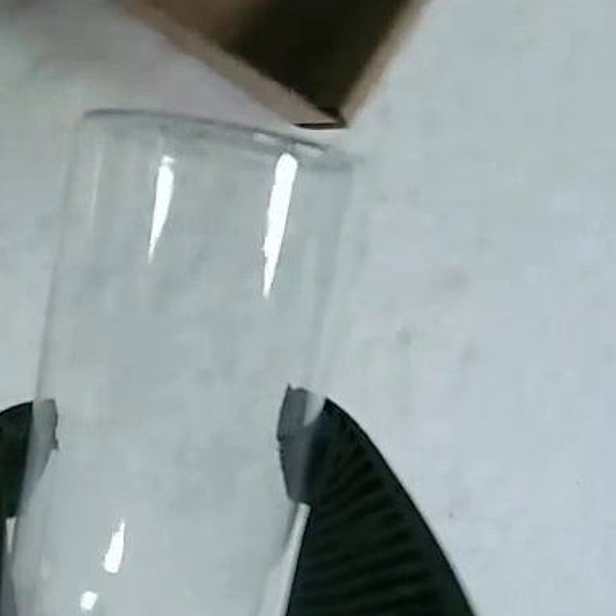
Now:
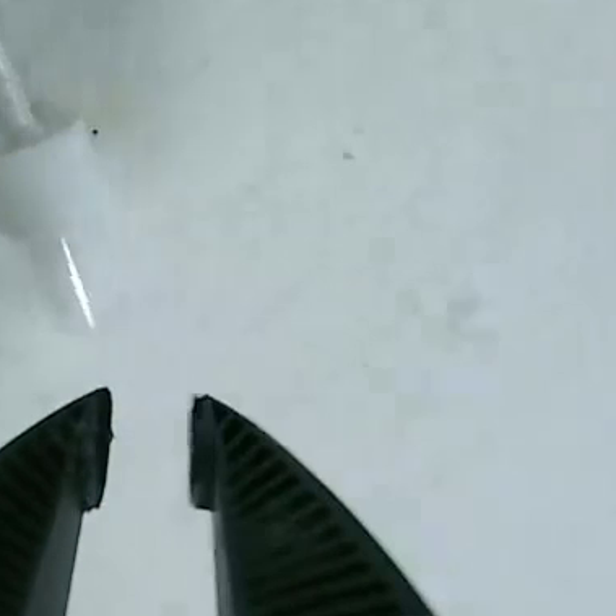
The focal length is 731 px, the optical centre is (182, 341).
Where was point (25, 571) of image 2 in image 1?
on the gripper
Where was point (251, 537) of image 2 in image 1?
on the gripper
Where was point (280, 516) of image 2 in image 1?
on the gripper
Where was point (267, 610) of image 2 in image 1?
on the gripper
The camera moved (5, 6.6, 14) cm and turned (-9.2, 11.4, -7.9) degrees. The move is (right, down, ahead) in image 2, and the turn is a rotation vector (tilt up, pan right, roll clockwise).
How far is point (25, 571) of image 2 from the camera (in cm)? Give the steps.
Same point in image 1: it moves with the camera, so can't triangulate
Estimated depth ~ 9.4 cm
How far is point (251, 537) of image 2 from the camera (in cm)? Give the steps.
Same point in image 1: it moves with the camera, so can't triangulate
Estimated depth ~ 10.1 cm
